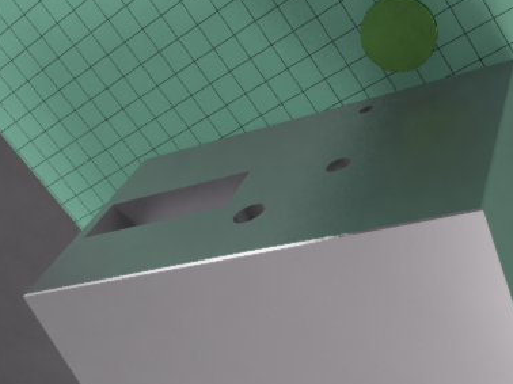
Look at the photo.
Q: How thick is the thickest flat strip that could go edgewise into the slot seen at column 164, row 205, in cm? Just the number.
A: 2.1
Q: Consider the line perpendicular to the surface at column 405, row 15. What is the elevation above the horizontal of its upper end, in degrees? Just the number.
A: 90
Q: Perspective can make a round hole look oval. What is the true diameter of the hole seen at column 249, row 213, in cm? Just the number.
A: 1.0
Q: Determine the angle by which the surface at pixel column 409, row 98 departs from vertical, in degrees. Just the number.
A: 0
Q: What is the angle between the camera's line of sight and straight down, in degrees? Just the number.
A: 37
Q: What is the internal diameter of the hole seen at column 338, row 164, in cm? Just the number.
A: 0.8
